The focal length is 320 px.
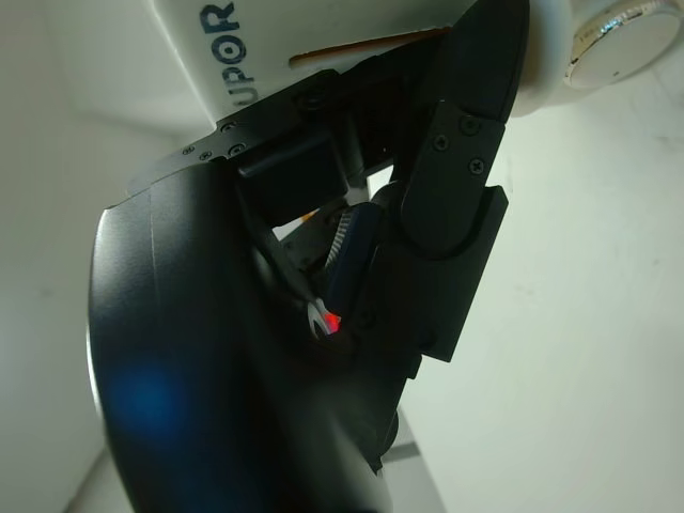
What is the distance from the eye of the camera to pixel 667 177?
0.11 meters

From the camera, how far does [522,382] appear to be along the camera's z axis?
21.2 centimetres

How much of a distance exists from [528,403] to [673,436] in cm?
8.7

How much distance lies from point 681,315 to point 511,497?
0.730ft

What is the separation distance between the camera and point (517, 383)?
0.21 metres

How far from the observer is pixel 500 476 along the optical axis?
263mm

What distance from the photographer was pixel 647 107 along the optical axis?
0.373ft

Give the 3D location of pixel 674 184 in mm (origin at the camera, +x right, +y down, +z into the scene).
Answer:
(125, -23, 112)

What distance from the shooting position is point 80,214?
1019 millimetres

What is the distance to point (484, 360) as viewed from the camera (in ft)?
0.81

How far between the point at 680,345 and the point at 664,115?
0.291 feet

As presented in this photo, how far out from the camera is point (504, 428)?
0.24 m

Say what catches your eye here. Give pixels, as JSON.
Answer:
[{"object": "round silver knob", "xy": [620, 44]}]

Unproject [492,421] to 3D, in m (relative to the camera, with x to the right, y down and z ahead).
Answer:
(0.128, 0.140, 0.255)
